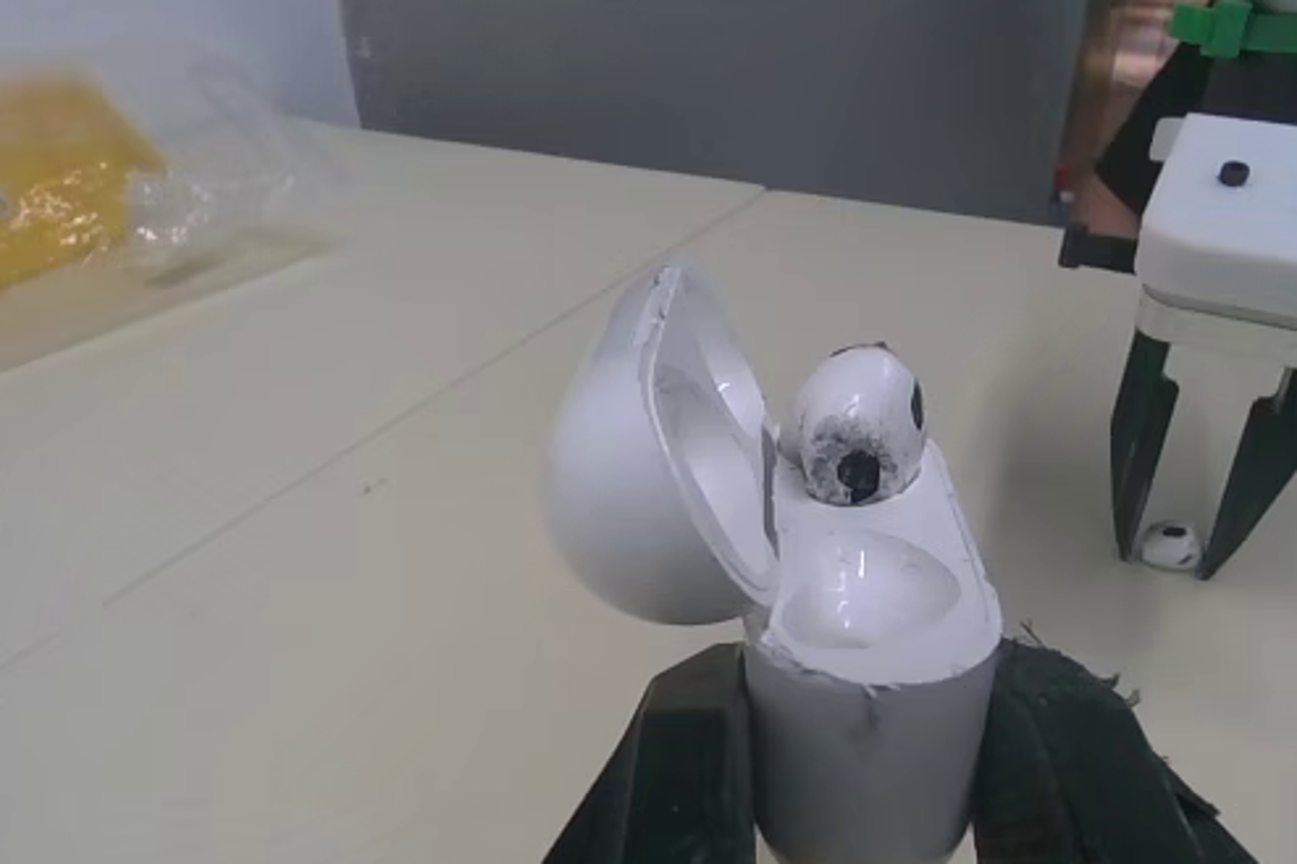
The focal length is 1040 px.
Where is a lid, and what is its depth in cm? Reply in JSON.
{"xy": [660, 453], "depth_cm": 7.6}
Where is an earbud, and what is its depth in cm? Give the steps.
Position in the image: (854, 432)
Edges: (783, 425), (922, 425)
Size in pixels = 922 - 783 = 139 px
Actual size ≈ 1.2 cm
Distance from the camera = focal length × actual size / size in pixels = 1040 × 1.2 / 139 = 9.0 cm
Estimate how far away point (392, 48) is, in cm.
79.9
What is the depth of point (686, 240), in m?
0.54
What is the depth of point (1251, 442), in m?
0.27
